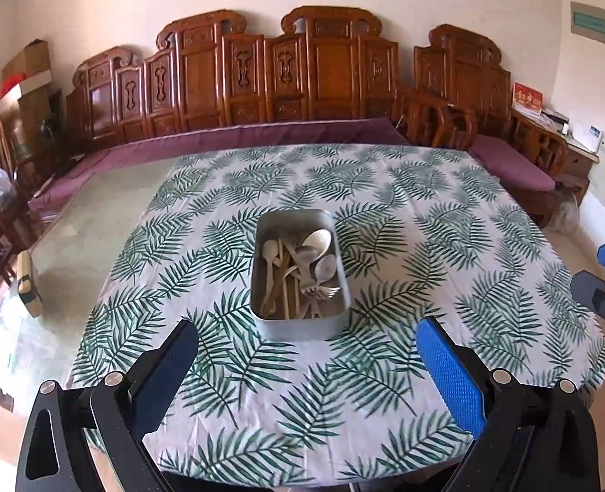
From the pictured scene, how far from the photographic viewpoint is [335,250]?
1.338 ft

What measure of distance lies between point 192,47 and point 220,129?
52.3 centimetres

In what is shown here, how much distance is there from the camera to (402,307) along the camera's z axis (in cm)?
36.8

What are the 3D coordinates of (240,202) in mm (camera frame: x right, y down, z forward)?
(-133, -94, 569)

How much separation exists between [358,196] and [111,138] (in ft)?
5.23

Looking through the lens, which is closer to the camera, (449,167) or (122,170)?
(449,167)

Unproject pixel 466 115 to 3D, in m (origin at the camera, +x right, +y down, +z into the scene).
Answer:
(0.618, -0.493, 0.805)

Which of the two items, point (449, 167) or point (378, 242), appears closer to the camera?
point (378, 242)

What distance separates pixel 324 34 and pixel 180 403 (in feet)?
5.00

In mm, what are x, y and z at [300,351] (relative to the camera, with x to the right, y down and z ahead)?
(-2, 133, 326)

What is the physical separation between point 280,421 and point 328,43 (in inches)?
58.93

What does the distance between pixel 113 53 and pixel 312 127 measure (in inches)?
52.23

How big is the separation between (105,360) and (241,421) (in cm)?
22.8

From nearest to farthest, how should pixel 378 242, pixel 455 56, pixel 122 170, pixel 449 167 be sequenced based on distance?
pixel 378 242
pixel 449 167
pixel 122 170
pixel 455 56

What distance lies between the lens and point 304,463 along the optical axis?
0.725ft

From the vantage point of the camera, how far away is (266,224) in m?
0.45

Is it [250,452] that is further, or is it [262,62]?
[262,62]

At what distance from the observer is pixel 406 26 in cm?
103.7

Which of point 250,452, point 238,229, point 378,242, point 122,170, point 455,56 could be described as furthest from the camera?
point 455,56

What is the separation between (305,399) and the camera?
279 millimetres

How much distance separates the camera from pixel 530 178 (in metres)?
0.88

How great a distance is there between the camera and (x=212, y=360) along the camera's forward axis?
315 mm

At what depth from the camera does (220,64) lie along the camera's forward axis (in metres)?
1.14
